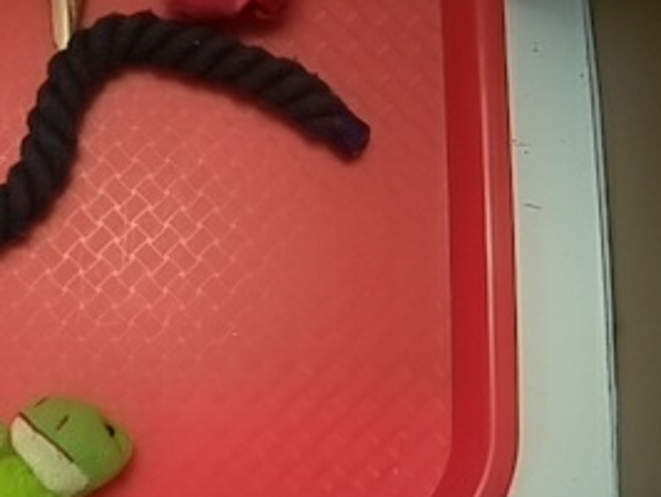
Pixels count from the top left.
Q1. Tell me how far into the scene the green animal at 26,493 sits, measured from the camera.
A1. 0.229 m

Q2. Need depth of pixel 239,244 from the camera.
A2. 0.289 m

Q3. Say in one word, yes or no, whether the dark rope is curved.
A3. Yes

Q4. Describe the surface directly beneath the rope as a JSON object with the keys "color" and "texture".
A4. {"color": "red", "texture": "woven-look raised pattern"}

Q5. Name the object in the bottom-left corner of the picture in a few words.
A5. A green toy animal

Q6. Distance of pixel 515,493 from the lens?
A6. 0.296 m

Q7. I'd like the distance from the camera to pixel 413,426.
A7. 0.291 m

